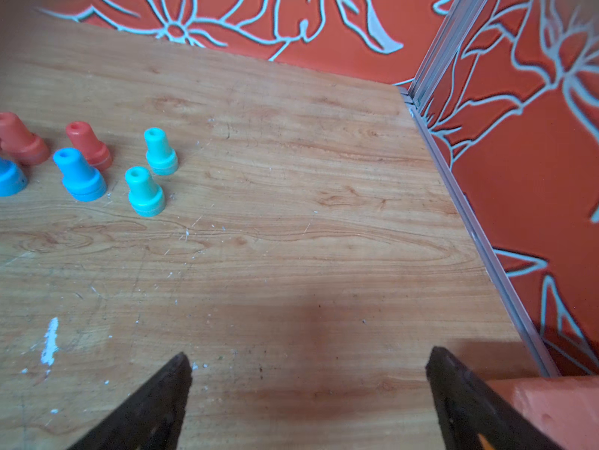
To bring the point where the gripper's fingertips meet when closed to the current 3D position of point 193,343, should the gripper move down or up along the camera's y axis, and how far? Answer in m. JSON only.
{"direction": "down", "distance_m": 0.029}

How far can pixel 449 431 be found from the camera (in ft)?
0.267

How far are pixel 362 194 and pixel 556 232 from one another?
230 millimetres

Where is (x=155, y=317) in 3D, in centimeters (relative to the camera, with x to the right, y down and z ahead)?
(-10.3, 6.2, 18.8)

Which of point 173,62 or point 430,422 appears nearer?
point 430,422

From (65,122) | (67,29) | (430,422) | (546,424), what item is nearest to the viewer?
(546,424)

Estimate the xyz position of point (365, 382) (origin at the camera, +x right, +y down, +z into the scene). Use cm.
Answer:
(5.0, 10.9, 18.9)

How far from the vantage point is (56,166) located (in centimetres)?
24.0

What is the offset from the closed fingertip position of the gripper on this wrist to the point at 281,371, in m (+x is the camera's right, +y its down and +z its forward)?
(-0.017, 0.049, 0.087)

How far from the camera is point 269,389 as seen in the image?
0.176 metres

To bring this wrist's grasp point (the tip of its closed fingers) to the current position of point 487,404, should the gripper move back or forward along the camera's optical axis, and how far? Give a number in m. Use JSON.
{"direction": "back", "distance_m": 0.030}

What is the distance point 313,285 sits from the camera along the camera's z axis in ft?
0.731

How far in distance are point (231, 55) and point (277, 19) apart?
9.4 centimetres

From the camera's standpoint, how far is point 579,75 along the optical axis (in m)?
0.260

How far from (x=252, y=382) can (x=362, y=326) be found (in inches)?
3.74

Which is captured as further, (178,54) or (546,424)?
(178,54)

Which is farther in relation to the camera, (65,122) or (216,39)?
(216,39)

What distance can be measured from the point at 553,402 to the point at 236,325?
0.208 metres

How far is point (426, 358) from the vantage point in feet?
0.676

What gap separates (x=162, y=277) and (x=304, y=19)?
429 millimetres

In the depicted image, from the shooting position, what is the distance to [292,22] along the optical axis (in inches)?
16.31

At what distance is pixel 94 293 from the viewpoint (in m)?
0.189

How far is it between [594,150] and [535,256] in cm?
12.2

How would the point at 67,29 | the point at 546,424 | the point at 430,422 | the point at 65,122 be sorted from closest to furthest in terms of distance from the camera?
the point at 546,424, the point at 430,422, the point at 65,122, the point at 67,29

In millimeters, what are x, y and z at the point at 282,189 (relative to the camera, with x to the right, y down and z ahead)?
(-18, -36, 276)

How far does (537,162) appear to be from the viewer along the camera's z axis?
300 millimetres

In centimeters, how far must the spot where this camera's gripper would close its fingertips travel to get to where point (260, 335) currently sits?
10.7
